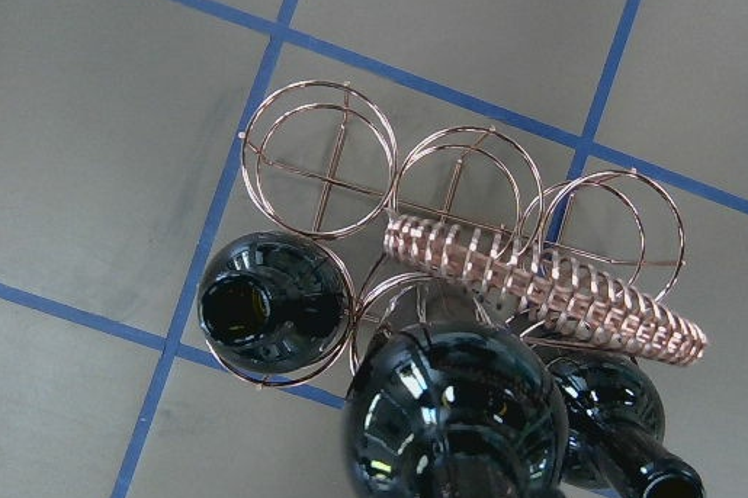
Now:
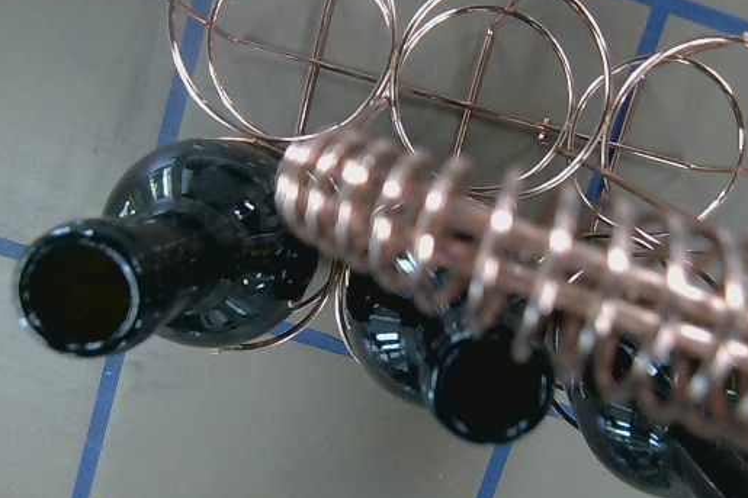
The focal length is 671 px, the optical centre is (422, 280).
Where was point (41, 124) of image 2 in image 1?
[111, 218]
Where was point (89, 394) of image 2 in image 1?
[124, 437]
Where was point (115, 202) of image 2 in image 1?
[211, 271]
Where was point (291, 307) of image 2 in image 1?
[320, 350]
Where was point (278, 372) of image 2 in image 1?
[284, 421]
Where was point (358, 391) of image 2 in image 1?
hidden
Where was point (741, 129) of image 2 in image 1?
[642, 235]
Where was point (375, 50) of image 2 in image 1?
[374, 172]
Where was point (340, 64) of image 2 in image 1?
[348, 182]
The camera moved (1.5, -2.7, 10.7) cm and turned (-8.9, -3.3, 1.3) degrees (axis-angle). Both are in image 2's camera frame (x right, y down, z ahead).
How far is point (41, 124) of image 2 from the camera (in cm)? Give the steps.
Same point in image 1: (111, 218)
Lens distortion: small
With the camera's turn undone = (111, 218) rotated by (8.9, 3.3, -1.3) degrees = (147, 120)
Shift in x = 147 - 41 = 106 px
Pixels from centre = 147 - 422 = -275 px
Depth = (focal length · move right - pixels from centre · move ahead) / shift = (671 · 1.5 - (-275) · 10.7) / 106 = (1006.5 - (-2942.5)) / 106 = 3949 / 106 = 37.3 cm
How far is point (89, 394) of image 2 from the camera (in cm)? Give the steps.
Same point in image 1: (124, 437)
Lens distortion: small
With the camera's turn undone = (124, 437) rotated by (8.9, 3.3, -1.3) degrees = (178, 334)
Shift in x = 178 - 89 = 89 px
Pixels from centre = 178 - 422 = -244 px
Depth = (focal length · move right - pixels from centre · move ahead) / shift = (671 · 1.5 - (-244) · 10.7) / 89 = (1006.5 - (-2610.8)) / 89 = 3617.3 / 89 = 40.6 cm
